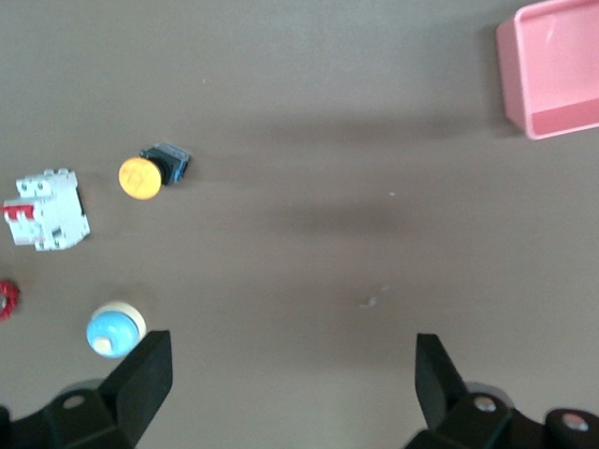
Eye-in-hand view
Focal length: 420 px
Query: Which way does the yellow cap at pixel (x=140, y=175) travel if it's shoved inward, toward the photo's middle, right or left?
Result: Right
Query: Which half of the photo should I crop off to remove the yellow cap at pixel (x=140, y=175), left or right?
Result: Left
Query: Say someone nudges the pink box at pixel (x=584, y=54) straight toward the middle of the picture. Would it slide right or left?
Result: Left
